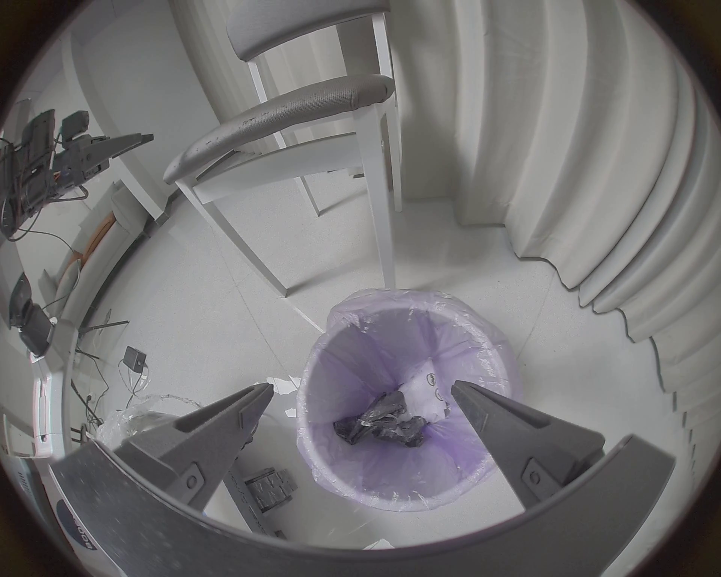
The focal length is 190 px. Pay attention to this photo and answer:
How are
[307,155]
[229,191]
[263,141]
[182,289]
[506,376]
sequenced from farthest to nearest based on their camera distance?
[263,141]
[182,289]
[229,191]
[307,155]
[506,376]

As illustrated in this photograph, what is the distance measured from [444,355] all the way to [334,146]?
0.292 m

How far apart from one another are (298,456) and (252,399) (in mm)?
431

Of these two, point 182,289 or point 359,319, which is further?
point 182,289

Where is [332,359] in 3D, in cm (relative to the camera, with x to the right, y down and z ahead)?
(-3.3, 8.6, 23.0)

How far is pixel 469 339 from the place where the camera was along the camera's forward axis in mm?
194

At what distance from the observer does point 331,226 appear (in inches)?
27.43

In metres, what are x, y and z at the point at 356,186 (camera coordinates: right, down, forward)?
(-0.015, -0.459, 0.812)

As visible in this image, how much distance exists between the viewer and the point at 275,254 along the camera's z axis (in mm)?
684

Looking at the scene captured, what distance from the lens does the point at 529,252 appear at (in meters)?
0.433

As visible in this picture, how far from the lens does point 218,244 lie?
2.753ft

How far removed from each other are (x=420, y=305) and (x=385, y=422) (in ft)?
0.549

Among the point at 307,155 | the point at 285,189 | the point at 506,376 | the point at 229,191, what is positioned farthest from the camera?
the point at 285,189

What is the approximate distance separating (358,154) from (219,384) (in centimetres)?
65.8

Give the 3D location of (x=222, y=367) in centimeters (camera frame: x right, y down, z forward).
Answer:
(-41.4, 23.6, 49.0)

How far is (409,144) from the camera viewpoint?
500mm

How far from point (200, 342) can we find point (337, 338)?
639mm

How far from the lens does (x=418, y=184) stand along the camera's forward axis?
2.024ft

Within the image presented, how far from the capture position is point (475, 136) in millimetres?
337

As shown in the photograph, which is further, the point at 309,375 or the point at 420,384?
the point at 420,384

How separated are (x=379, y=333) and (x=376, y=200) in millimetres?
175

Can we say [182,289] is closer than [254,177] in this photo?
No

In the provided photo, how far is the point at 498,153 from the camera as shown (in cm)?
35.0
